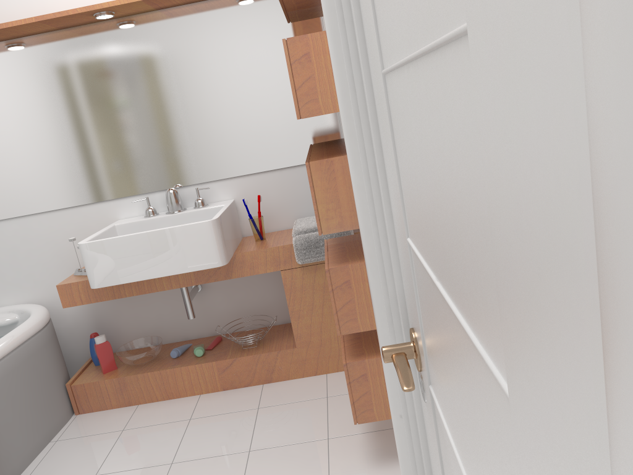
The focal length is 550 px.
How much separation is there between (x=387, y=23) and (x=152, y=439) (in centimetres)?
241

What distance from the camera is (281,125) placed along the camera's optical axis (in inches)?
113

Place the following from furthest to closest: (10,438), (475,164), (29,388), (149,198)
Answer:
(149,198)
(29,388)
(10,438)
(475,164)

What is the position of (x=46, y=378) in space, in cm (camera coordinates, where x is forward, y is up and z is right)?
(270, -70, -133)

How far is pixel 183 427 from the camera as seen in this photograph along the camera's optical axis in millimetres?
2563

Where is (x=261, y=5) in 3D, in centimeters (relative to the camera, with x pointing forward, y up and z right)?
(273, 116, -27)

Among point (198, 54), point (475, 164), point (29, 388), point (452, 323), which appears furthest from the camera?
point (198, 54)

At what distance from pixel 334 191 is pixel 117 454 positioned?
1.61 meters

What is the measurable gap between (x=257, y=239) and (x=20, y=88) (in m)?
1.45

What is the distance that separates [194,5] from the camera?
273cm

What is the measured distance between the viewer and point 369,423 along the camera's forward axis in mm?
2317

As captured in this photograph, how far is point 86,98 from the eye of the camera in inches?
112

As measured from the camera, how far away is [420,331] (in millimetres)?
730

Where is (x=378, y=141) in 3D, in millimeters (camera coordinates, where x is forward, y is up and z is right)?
(811, 141, 92)

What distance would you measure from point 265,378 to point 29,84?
6.38ft

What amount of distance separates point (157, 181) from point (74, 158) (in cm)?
45

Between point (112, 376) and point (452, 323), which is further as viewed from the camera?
point (112, 376)

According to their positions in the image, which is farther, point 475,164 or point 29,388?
point 29,388

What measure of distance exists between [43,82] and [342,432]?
7.47 ft

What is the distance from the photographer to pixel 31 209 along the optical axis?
2.98 m

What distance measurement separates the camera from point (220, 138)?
9.47ft

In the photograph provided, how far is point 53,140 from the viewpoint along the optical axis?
2894 millimetres

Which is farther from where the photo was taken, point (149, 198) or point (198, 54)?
point (149, 198)
